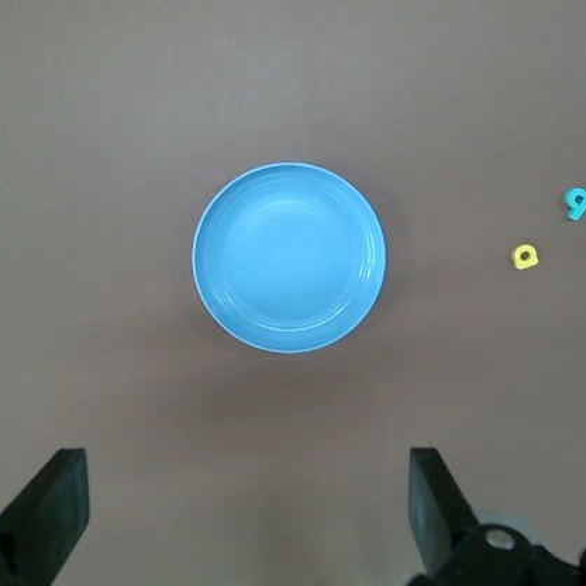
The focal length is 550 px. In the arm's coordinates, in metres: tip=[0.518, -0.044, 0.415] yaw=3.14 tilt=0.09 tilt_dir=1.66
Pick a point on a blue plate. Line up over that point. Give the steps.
Blue plate: at (288, 247)
Going straight down, the gripper lands at: (271, 243)
Offset right in the picture ~ 0.018 m
Offset up in the picture ~ -0.004 m
Picture right, in the arm's axes = (cos(yaw), sin(yaw)) = (cos(3.14), sin(3.14)) = (-1.000, 0.002)
Picture up, in the arm's axes = (-sin(yaw), cos(yaw)) = (-0.002, -1.000)
Move = offset right * picture right + offset up * picture up = 0.018 * (-1.000, 0.002) + (-0.004) * (-0.002, -1.000) = (-0.018, 0.004) m
Goal = tip + move = (0.518, -0.044) + (-0.018, 0.004) = (0.500, -0.040) m
Length of the move = sqrt((-0.018)**2 + 0.004**2) = 0.018 m
Lined up already (within 0.02 m)? 0.018 < 0.02, so yes
